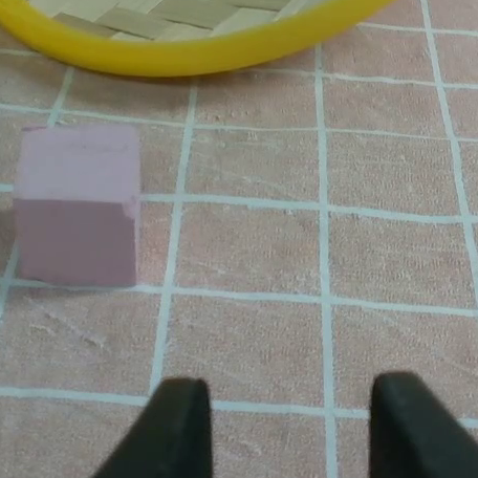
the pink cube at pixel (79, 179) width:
3.4 centimeters
